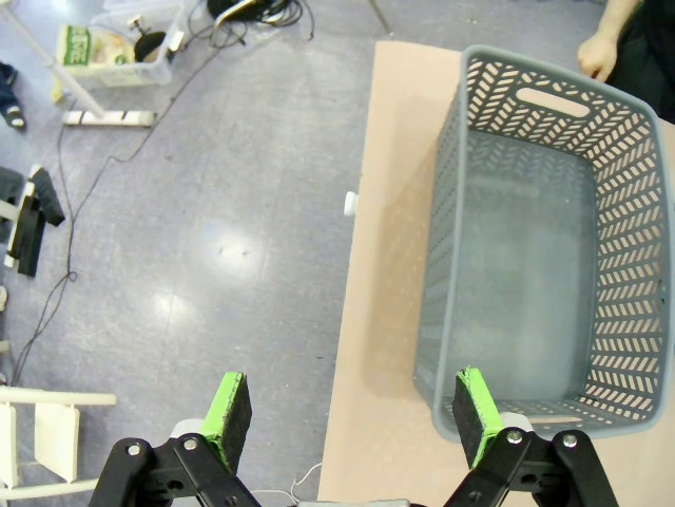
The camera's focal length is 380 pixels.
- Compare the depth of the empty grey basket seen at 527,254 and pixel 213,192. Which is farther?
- Comparing the empty grey basket seen at 527,254 with pixel 213,192, the object at greater depth is pixel 213,192.
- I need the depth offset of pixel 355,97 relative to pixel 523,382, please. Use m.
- Relative to pixel 523,382, pixel 355,97 is further back by 1.00 m.
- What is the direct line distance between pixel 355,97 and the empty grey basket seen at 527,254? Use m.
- The distance of pixel 355,97 from the empty grey basket seen at 527,254 is about 1.15 m.
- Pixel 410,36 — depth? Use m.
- Pixel 410,36 sits 1.40 m from the camera.
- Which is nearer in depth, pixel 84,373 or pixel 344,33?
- Between pixel 84,373 and pixel 344,33, the one that comes first in depth is pixel 84,373.
